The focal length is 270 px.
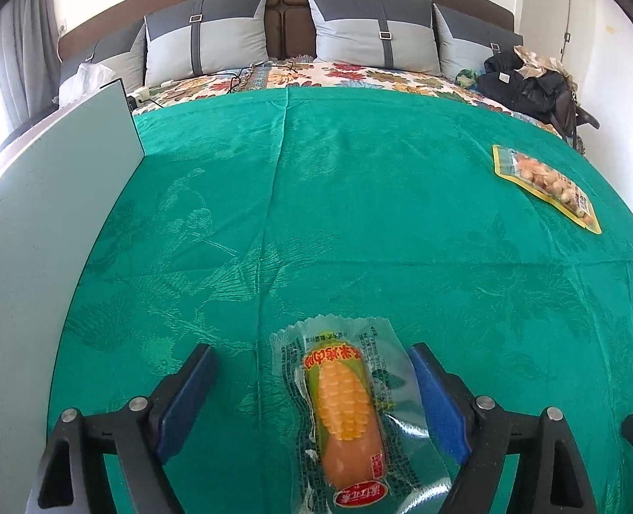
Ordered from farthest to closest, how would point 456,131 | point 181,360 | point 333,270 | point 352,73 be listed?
point 352,73 > point 456,131 > point 333,270 > point 181,360

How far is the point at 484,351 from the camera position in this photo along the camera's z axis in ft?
0.37

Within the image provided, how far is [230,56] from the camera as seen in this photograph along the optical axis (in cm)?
81.6

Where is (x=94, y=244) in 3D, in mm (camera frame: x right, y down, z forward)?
(-172, -13, 160)

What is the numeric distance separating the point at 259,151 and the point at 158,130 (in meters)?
0.19

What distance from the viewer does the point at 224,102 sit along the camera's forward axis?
34.2cm

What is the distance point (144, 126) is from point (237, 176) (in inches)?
10.08

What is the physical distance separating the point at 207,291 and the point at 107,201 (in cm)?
14.5

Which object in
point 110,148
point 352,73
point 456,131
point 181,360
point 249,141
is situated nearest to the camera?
point 181,360

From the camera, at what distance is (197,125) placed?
288mm

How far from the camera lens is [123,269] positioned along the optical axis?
144mm

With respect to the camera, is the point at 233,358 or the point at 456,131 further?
the point at 456,131

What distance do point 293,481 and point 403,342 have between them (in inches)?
3.12

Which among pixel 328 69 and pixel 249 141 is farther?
pixel 328 69

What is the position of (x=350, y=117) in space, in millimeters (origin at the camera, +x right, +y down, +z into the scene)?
(41, -164, 289)

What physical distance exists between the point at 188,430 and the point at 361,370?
0.07 meters

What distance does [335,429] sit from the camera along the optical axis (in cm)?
7.9

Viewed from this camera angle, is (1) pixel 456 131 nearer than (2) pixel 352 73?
Yes

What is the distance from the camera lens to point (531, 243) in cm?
16.5

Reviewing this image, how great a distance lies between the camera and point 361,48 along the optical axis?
0.84m

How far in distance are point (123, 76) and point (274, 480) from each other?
54.54 inches

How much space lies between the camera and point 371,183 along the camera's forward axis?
0.20 m

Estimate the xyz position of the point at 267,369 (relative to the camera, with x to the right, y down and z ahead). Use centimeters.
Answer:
(-2.1, 4.9, 11.0)
